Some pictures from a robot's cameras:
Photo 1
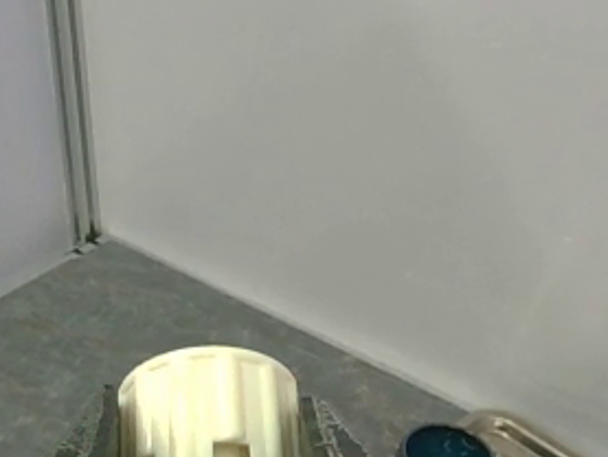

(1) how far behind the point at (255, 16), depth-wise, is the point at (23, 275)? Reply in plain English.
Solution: 192 mm behind.
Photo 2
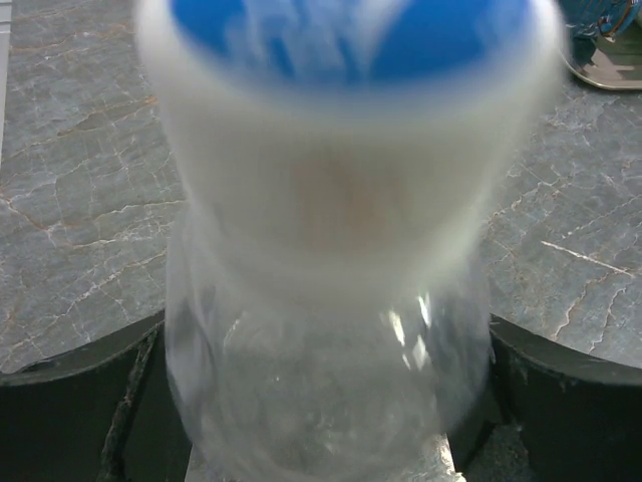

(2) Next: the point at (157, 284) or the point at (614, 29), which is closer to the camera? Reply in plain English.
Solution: The point at (157, 284), I think.
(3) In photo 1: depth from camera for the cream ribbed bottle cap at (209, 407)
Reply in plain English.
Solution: Around 132 mm.
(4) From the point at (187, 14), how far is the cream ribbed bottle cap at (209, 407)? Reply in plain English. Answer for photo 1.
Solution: Straight line: 825 mm.
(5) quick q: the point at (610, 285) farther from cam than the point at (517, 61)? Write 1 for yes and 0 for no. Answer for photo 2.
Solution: 0
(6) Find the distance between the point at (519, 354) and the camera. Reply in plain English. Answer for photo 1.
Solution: It's roughly 828 mm from the lens.
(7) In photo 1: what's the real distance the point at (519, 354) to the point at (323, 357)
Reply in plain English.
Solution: They're about 201 mm apart.
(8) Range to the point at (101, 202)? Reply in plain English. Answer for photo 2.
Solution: The depth is 256 mm.
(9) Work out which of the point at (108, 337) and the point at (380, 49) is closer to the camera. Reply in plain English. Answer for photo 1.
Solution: The nearer one is the point at (380, 49).
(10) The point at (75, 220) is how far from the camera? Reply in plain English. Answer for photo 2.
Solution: The camera is 248 mm from the point at (75, 220).
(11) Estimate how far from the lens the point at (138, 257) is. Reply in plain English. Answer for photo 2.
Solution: That's 240 mm.
